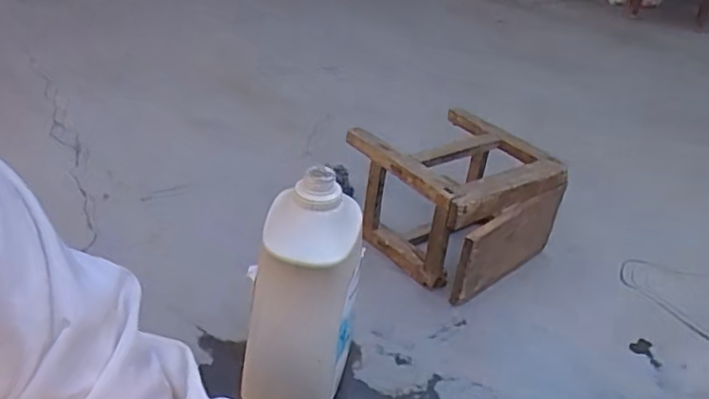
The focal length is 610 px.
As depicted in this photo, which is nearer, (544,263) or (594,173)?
(544,263)

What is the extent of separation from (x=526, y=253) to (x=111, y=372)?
965 millimetres

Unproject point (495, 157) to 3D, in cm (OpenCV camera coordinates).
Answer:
(26.3, -7.8, 114.7)

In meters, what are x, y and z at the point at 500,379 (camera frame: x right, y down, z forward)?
(0.215, 0.264, 0.896)

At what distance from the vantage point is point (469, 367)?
2.990 ft

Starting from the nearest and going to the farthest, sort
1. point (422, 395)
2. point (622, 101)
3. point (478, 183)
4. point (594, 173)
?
point (422, 395) → point (478, 183) → point (594, 173) → point (622, 101)

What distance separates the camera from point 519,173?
101.6 centimetres

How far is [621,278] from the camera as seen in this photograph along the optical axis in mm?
1129

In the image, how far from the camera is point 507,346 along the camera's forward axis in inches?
37.64

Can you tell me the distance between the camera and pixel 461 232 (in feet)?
3.899

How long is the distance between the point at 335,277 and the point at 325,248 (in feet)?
0.121

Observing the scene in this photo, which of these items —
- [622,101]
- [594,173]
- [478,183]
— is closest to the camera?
[478,183]

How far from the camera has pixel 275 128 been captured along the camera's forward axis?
158.1 centimetres

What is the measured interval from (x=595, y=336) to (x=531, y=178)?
278 mm

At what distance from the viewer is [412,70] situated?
2212 mm

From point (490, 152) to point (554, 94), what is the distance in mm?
836

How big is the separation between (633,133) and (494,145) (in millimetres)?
878

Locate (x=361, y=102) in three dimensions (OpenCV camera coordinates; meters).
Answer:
(0.022, -0.290, 1.847)

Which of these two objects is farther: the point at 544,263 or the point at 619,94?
the point at 619,94

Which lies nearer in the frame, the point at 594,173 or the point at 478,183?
the point at 478,183

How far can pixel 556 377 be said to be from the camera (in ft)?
2.990

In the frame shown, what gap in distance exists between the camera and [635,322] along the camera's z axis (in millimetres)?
1029

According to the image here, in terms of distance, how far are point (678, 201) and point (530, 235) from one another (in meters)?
0.548
